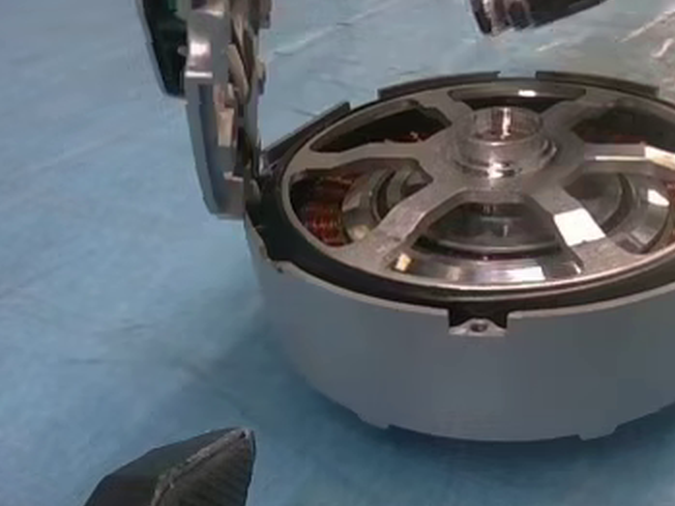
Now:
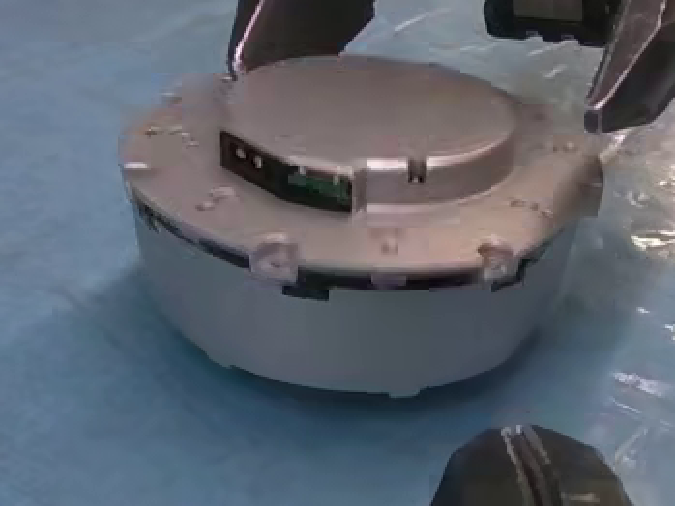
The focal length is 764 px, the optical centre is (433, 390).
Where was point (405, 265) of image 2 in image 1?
[607, 284]
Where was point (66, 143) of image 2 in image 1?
[165, 204]
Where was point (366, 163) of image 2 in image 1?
moved
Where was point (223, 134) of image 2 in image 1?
moved
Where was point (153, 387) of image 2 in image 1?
[302, 461]
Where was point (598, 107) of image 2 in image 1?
moved
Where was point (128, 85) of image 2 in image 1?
hidden
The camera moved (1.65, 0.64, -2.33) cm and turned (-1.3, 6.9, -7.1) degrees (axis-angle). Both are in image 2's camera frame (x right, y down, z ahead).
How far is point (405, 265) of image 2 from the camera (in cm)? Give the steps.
Match in image 1: (607, 284)
Lens distortion: small
Without the rotation = (607, 284) rotated by (1.3, -6.9, 7.1) degrees = (525, 285)
Shift in x = 525 − 405 = 120 px
Pixels from centre = 525 − 433 = 92 px
Depth = (focal length × move right − pixels from centre × move ahead) ÷ shift = (764 × 1.65 − 92 × (-2.33)) ÷ 120 = (1260.6 − (-214.36)) ÷ 120 = 1474.96 ÷ 120 = 12.3 cm
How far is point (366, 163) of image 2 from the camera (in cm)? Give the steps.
Match in image 1: it moved, so can't triangulate
Depth by eye ≈ 12.8 cm
